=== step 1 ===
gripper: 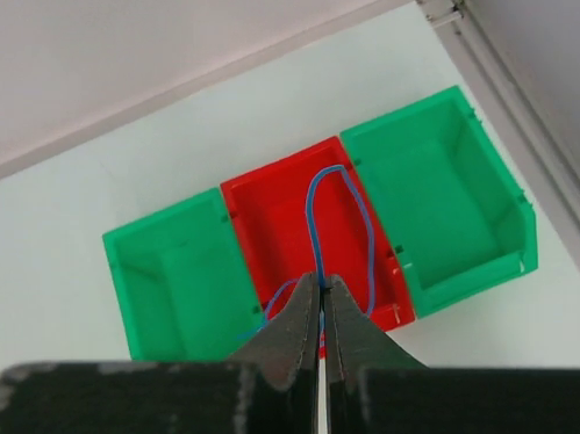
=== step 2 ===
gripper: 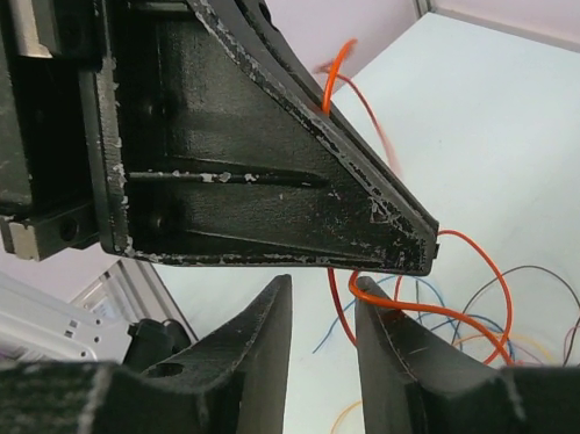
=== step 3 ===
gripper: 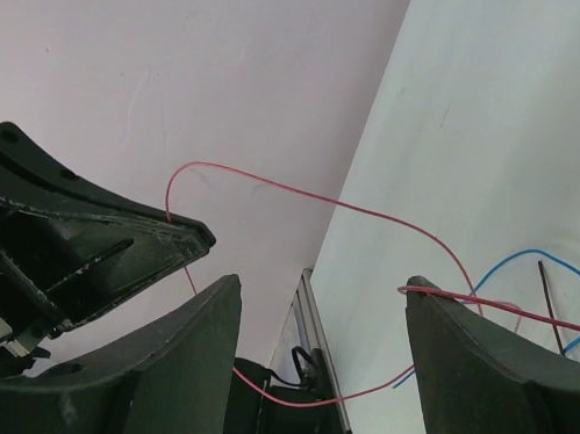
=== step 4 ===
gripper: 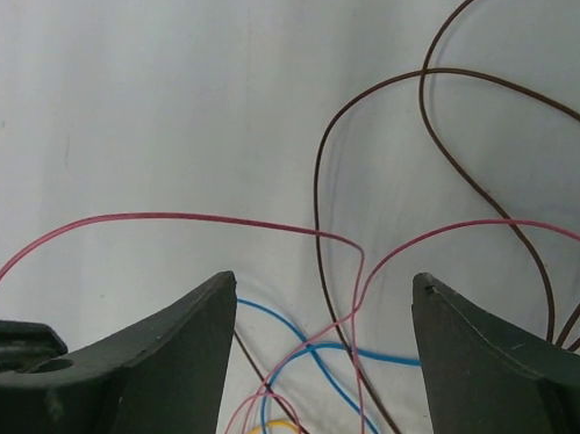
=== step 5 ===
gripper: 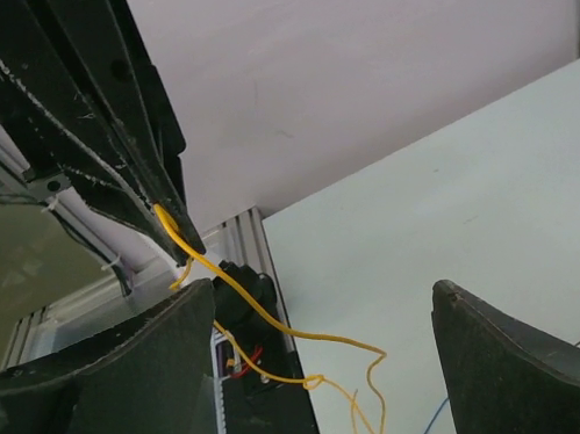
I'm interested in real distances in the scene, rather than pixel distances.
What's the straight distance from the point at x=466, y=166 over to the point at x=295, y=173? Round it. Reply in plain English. The point at x=466, y=166 and the point at x=295, y=173 are 33 cm apart.
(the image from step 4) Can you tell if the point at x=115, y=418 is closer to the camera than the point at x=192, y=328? Yes
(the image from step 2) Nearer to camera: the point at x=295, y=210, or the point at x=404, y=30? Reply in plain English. Between the point at x=295, y=210 and the point at x=404, y=30, the one closer to the camera is the point at x=295, y=210.
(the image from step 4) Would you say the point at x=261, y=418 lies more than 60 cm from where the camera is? No
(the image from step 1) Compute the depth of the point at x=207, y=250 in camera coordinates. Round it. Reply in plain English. The camera is separated from the point at x=207, y=250 by 49 cm.
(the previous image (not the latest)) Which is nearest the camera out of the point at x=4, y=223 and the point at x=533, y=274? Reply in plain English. For the point at x=4, y=223 versus the point at x=533, y=274, closer to the camera is the point at x=533, y=274.
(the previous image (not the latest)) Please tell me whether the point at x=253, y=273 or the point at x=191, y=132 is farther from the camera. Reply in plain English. Ranking the point at x=253, y=273 and the point at x=191, y=132 by depth, the farther comes out as the point at x=191, y=132.
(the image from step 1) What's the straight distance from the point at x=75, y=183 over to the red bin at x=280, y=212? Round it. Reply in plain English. The distance from the point at x=75, y=183 to the red bin at x=280, y=212 is 26 cm.
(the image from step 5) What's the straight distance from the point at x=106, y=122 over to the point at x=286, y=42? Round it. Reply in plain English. The estimated distance from the point at x=286, y=42 to the point at x=106, y=122 is 64 cm.
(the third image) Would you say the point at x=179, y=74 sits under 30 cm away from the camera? No
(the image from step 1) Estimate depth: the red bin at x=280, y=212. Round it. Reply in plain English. The red bin at x=280, y=212 sits 49 cm from the camera.
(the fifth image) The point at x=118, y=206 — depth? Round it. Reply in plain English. Relative to the camera, the point at x=118, y=206 sits at a depth of 23 cm.
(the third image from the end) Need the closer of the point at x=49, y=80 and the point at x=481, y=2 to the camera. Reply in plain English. Of the point at x=49, y=80 and the point at x=481, y=2, the camera is closer to the point at x=481, y=2.
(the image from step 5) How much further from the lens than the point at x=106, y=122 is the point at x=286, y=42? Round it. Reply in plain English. The distance from the camera to the point at x=286, y=42 minus the distance to the point at x=106, y=122 comes out to 58 cm.
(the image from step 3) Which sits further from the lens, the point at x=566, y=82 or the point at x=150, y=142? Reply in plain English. Between the point at x=150, y=142 and the point at x=566, y=82, the one lying at greater depth is the point at x=150, y=142.
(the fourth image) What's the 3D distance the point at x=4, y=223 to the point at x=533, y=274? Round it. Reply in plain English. Measured point to point, the point at x=4, y=223 and the point at x=533, y=274 are 48 cm apart.
